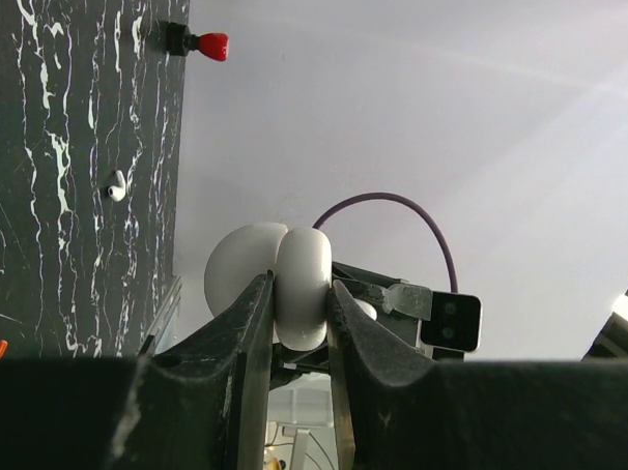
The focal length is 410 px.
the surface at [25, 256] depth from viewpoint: 0.261 meters
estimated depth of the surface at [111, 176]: 0.392 meters
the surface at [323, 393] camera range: 0.536 meters
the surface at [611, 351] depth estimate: 2.121 meters
